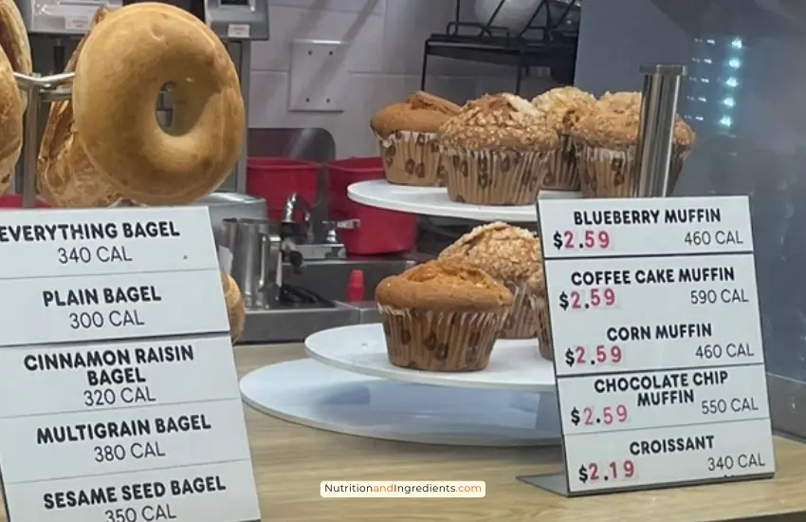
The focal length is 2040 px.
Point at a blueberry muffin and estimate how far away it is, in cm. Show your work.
Location: (442, 316)
Edges: (381, 320), (508, 310)
Size in pixels = √((508 − 381)² + (320 − 310)²) = 127 px
Physical size ≈ 9.0 cm
Depth = focal length × physical size / size in pixels = 2040 × 9.0 / 127 = 144.6 cm
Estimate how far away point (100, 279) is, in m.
1.16
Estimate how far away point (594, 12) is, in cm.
185.6
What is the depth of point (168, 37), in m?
1.18
